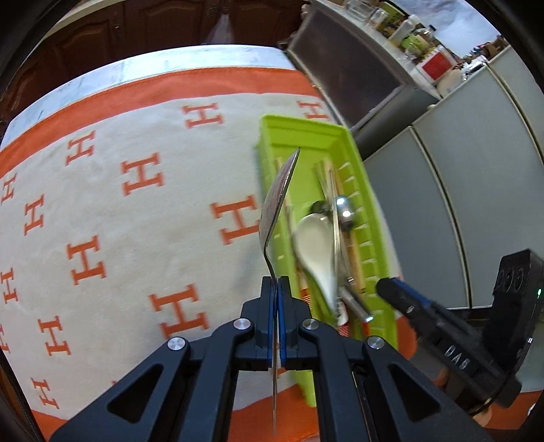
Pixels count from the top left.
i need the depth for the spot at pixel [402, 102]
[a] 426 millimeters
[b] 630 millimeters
[a] 426 millimeters
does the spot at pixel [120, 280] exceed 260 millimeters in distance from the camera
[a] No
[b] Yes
[a] No
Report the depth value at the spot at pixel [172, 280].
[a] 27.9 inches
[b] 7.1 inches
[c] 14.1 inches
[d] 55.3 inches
[b] 7.1 inches
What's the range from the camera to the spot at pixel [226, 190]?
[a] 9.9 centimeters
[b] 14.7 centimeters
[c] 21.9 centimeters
[c] 21.9 centimeters
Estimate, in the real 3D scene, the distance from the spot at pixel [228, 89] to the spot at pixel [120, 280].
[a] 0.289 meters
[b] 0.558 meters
[a] 0.289 meters
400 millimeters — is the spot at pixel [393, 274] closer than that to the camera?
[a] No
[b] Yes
[b] Yes
